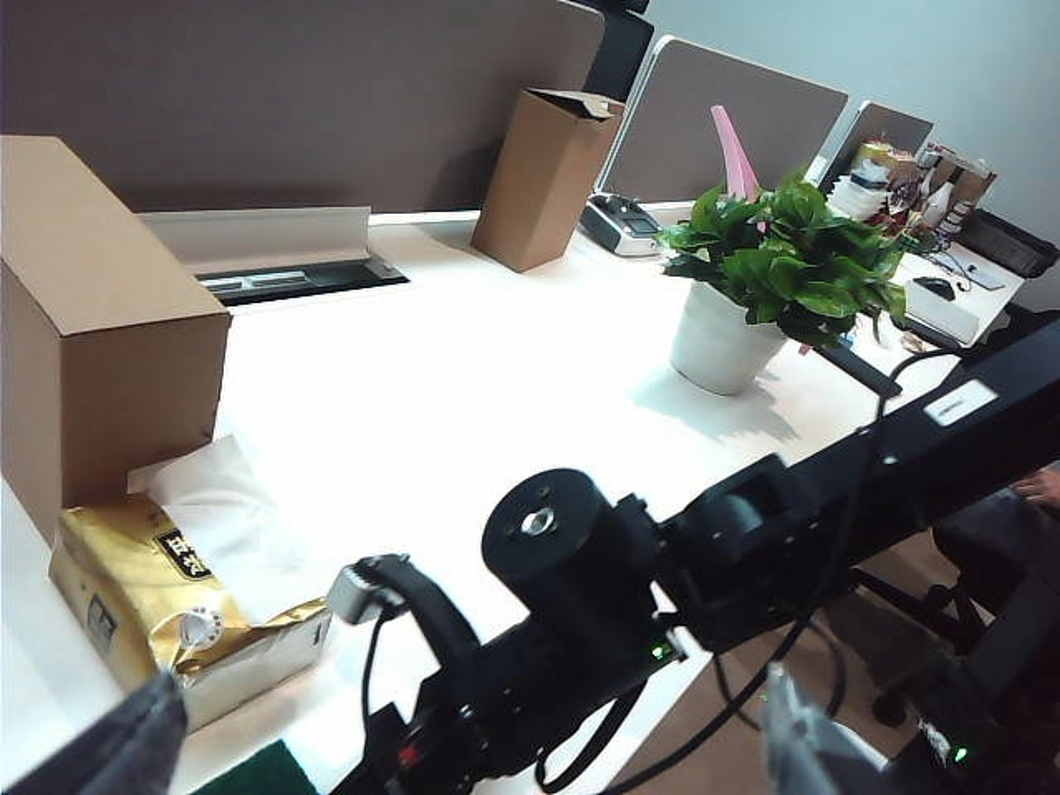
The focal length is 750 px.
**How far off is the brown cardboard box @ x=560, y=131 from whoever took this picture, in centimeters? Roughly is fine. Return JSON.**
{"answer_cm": 102}

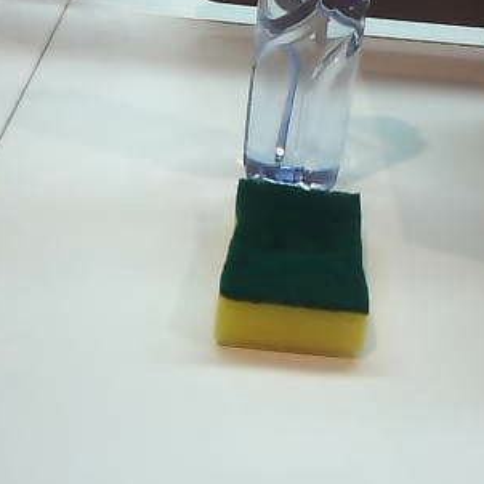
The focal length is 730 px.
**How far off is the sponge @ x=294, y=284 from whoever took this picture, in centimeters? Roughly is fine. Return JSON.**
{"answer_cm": 34}

